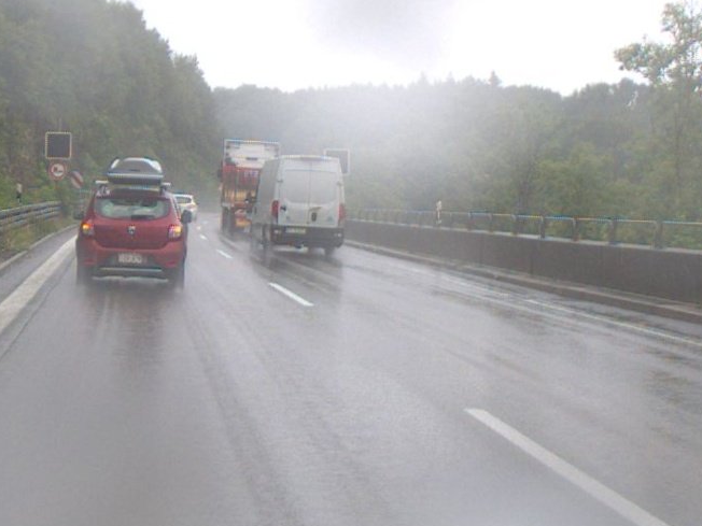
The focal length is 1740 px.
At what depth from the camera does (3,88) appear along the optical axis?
7310 cm

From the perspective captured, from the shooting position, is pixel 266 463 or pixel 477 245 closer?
pixel 266 463

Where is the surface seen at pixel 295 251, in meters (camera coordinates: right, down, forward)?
(-1.47, -0.30, 45.41)

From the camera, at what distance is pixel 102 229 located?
2594 centimetres

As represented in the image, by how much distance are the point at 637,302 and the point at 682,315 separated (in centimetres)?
232

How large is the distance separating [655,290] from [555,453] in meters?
16.6

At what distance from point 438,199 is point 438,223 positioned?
787 mm

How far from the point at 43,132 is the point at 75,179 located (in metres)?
5.08

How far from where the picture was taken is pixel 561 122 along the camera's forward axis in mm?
71058

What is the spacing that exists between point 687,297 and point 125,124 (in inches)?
1998

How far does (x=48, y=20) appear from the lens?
73.3 metres

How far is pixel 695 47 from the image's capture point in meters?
57.6

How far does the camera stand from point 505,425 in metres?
12.0

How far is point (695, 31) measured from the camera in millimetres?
61277

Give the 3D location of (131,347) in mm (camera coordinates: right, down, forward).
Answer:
(-3296, 1214, 26018)

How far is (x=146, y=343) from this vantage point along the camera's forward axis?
26083 mm

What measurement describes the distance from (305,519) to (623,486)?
2433mm

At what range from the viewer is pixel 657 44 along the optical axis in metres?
64.4

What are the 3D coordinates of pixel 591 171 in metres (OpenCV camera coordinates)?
(7.10, -2.60, 52.16)
